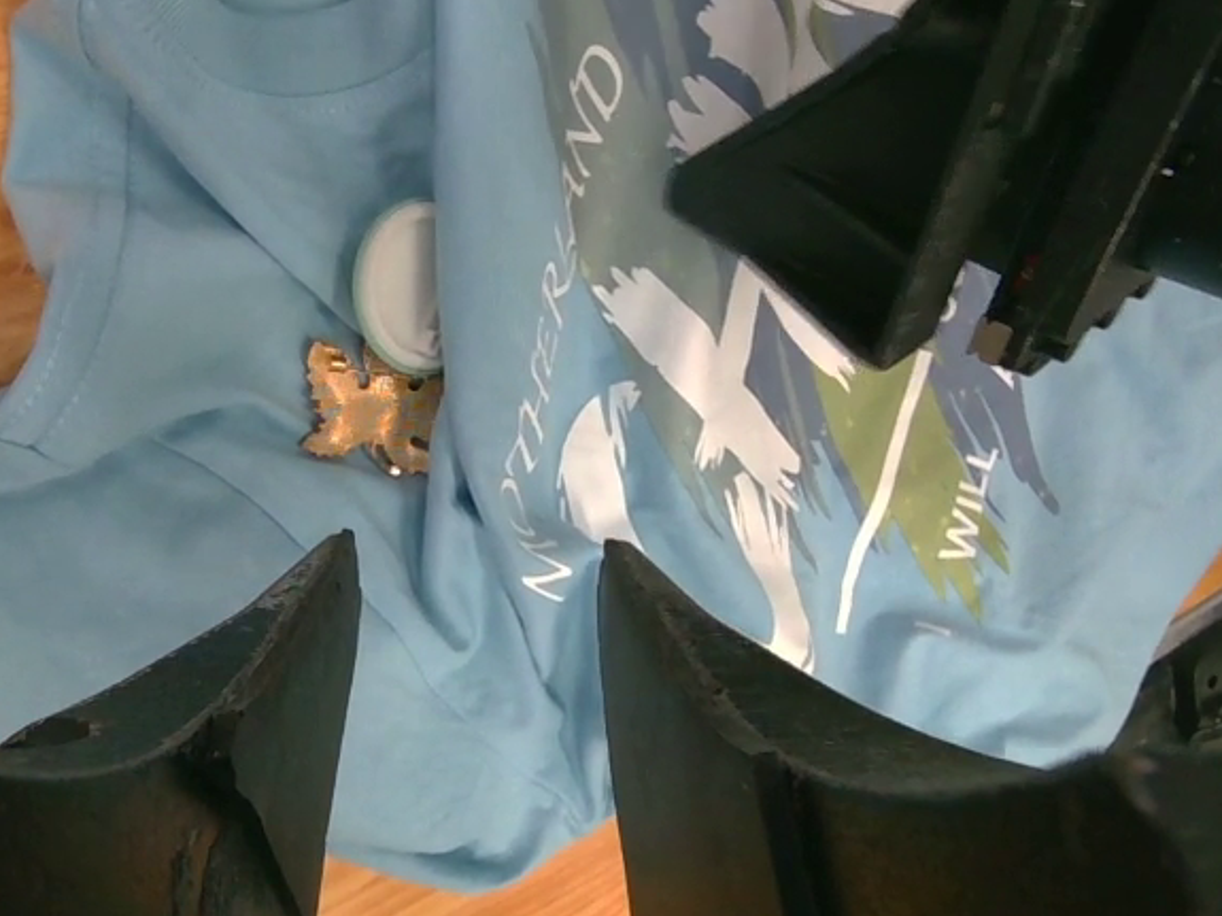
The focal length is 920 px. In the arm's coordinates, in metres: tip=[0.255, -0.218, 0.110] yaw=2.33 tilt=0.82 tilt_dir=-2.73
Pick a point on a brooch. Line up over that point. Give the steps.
Brooch: pixel (368, 404)
Spot straight below the gripper: (359, 477)
Error right in the image ~ 0.004 m
Error up in the image ~ 0.018 m
Image right, in the arm's axes = (cos(yaw), sin(yaw)) = (cos(2.33), sin(2.33)) = (-0.688, 0.725)
Image up, in the arm's axes = (-sin(yaw), cos(yaw)) = (-0.725, -0.688)
Move = error right * image right + error up * image up = 0.004 * (-0.688, 0.725) + 0.018 * (-0.725, -0.688) = (-0.016, -0.009) m
New position = tip + move = (0.255, -0.218) + (-0.016, -0.009) = (0.239, -0.227) m
Distance to move = sqrt((-0.016)**2 + (-0.009)**2) = 0.018 m
Lined up before the move (within 0.02 m)? 0.018 < 0.02, so yes
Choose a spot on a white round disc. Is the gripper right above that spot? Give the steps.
White round disc: pixel (400, 283)
Spot straight below the gripper: (359, 477)
Error right in the image ~ 0.009 m
Error up in the image ~ 0.048 m
Image right, in the arm's axes = (cos(yaw), sin(yaw)) = (cos(2.33), sin(2.33)) = (-0.688, 0.725)
Image up, in the arm's axes = (-sin(yaw), cos(yaw)) = (-0.725, -0.688)
Move = error right * image right + error up * image up = 0.009 * (-0.688, 0.725) + 0.048 * (-0.725, -0.688) = (-0.041, -0.026) m
New position = tip + move = (0.255, -0.218) + (-0.041, -0.026) = (0.214, -0.244) m
Distance to move = sqrt((-0.041)**2 + (-0.026)**2) = 0.049 m
Lined up (within 0.02 m)? 0.049 >= 0.02, so no
